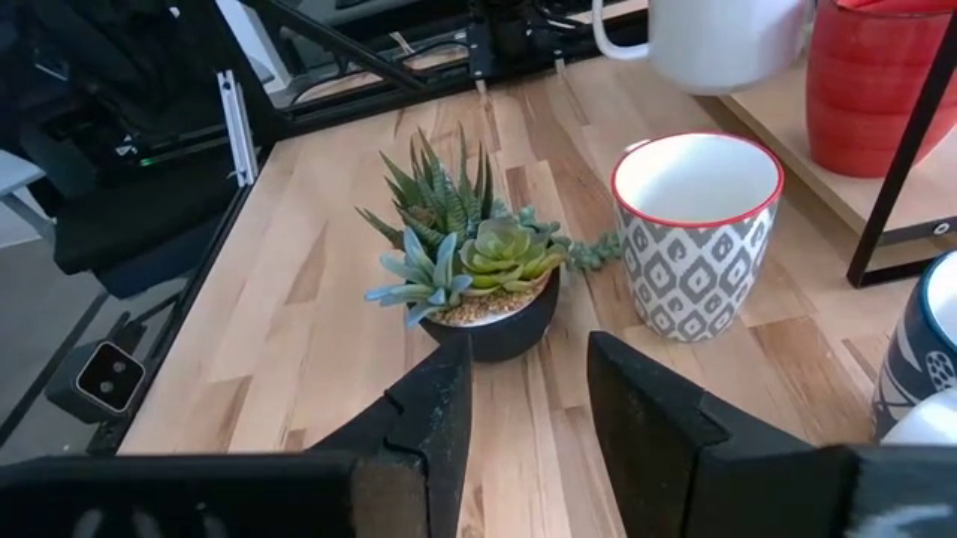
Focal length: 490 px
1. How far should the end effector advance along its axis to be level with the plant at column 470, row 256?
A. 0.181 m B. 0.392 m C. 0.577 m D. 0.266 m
A. 0.181 m
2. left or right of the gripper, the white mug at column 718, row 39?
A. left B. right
B. right
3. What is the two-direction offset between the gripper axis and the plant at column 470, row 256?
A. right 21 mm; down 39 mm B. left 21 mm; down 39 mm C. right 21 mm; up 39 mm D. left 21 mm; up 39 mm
B. left 21 mm; down 39 mm
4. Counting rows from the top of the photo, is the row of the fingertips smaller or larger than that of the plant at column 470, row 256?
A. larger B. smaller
A. larger
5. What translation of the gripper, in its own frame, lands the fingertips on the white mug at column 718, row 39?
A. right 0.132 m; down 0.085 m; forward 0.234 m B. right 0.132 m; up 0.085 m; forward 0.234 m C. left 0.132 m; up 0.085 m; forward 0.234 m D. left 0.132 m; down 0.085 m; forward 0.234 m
B. right 0.132 m; up 0.085 m; forward 0.234 m
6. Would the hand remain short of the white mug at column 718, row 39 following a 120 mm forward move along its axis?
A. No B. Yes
B. Yes
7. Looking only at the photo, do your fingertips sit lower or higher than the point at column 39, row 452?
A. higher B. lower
A. higher
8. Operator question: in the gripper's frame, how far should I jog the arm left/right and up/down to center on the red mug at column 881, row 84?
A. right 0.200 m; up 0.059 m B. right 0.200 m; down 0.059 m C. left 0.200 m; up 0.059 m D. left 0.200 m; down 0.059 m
A. right 0.200 m; up 0.059 m
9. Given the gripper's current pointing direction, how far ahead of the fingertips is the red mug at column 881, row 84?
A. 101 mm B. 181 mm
B. 181 mm
